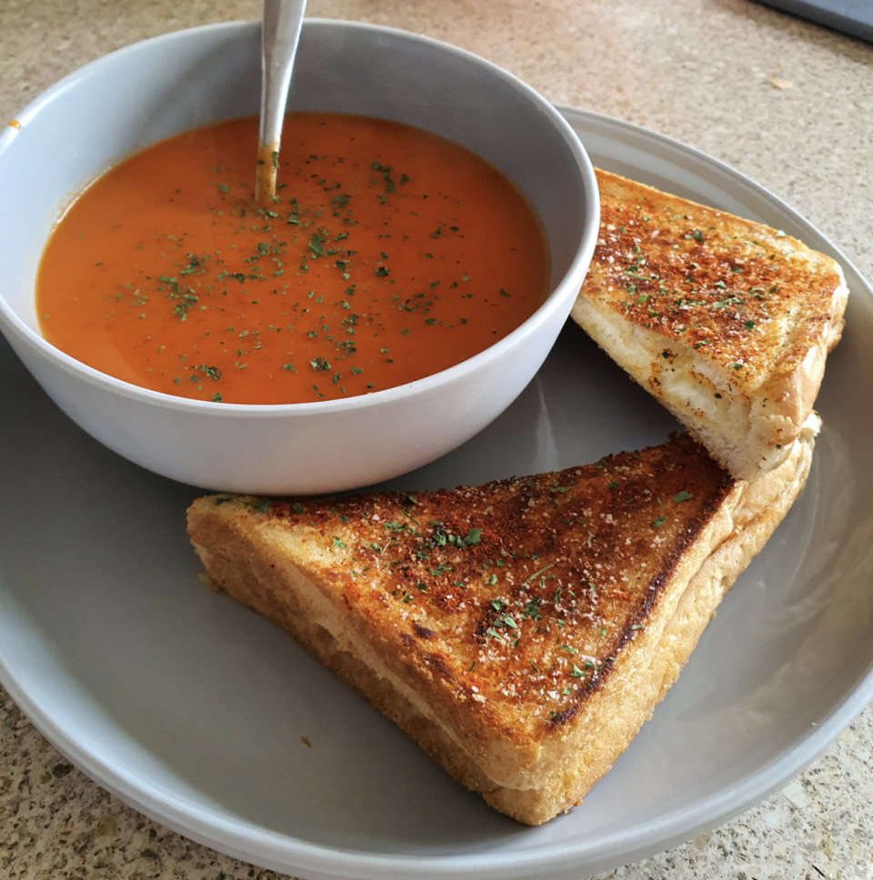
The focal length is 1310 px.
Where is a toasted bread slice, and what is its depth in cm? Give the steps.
Position in the image: (506, 602)
Edges: (220, 588), (734, 579)
Apparent size = √((734 - 220)² + (588 - 579)²) = 514 px
Real size ≈ 12.5 cm
Distance = focal length · real size / apparent size = 1310 · 12.5 / 514 = 31.9 cm
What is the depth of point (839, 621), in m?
0.326
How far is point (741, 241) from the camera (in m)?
0.396
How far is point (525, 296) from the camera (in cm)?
35.6
